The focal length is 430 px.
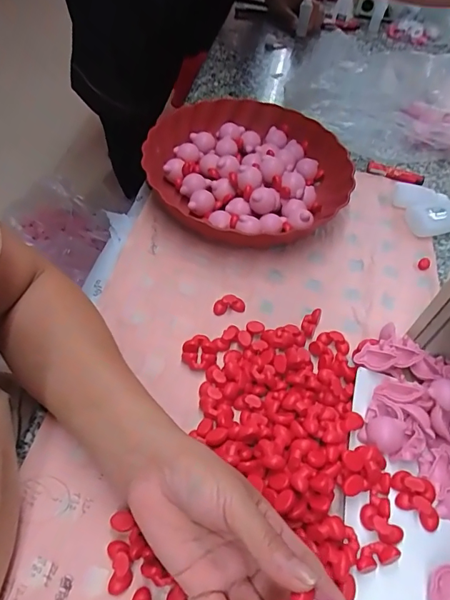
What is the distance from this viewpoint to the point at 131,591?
29.3 cm

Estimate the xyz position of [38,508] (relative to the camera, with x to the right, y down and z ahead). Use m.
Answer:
(-0.138, 0.154, 0.320)

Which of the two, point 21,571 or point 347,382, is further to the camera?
point 347,382

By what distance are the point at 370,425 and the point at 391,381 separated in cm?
5.0

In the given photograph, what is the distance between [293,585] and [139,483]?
0.11m

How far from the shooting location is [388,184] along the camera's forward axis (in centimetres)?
57.2

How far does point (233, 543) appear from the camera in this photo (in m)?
0.28

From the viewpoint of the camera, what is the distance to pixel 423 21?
32.74 inches

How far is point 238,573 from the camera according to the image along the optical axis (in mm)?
264

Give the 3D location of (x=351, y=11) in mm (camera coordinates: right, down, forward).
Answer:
(285, -653, 979)

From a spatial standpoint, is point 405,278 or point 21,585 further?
point 405,278

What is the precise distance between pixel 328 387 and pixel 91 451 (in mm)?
200

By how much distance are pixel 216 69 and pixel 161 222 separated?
1.369 feet

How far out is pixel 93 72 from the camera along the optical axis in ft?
3.10

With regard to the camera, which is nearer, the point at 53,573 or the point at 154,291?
the point at 53,573

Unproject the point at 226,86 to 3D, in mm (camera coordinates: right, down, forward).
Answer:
(2, -358, 727)

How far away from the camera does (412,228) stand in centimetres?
52.4

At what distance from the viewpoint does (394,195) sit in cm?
55.4

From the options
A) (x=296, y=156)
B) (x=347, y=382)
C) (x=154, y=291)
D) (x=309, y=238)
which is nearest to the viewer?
(x=347, y=382)

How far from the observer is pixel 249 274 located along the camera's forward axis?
0.47 meters

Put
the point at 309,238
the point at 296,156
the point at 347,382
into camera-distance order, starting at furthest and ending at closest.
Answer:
the point at 296,156 → the point at 309,238 → the point at 347,382

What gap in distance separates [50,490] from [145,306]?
0.18 metres

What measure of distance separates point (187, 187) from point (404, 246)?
0.866 ft
